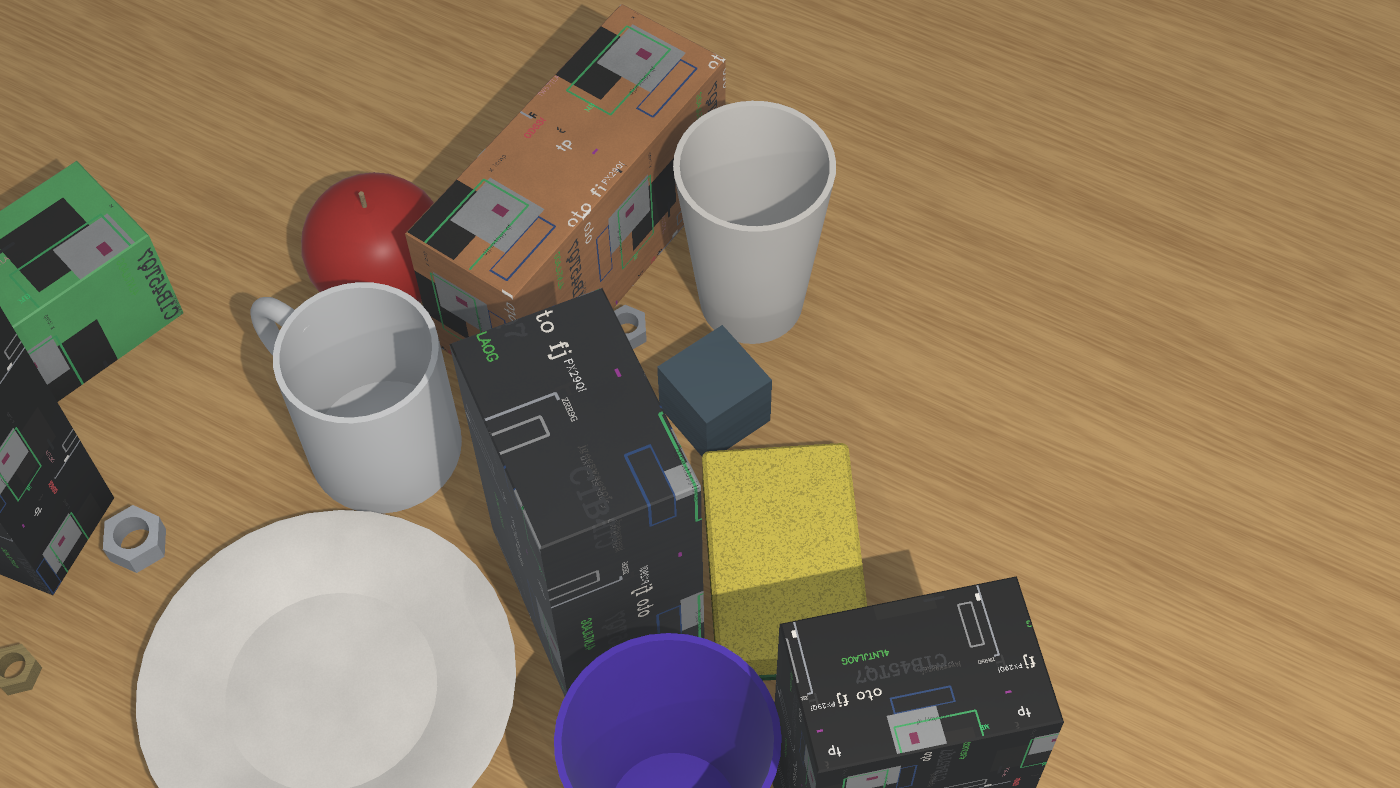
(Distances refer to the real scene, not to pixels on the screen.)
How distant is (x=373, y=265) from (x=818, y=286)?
8.95 inches

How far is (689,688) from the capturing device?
32.16 inches

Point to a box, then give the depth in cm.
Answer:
(569,183), 90.7 cm

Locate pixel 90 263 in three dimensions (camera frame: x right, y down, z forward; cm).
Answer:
(-29.1, -6.2, 92.1)

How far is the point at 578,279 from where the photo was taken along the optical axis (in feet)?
3.050

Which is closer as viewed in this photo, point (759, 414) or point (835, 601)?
point (835, 601)

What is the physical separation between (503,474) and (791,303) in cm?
23.8

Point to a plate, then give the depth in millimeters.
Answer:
(328, 662), 888 millimeters

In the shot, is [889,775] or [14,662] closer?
[889,775]

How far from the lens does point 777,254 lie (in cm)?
89.5

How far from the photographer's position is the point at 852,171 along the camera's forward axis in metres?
1.031

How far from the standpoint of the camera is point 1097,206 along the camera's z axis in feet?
3.339

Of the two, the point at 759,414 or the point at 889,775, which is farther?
the point at 759,414

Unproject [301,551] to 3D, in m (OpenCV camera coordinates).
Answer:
(-0.188, 0.074, 0.907)

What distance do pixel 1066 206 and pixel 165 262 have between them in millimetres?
474

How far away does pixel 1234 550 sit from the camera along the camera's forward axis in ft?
3.004

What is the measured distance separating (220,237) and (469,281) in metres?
0.193

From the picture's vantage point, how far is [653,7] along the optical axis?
3.578ft

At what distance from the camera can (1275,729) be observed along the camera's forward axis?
87.1cm
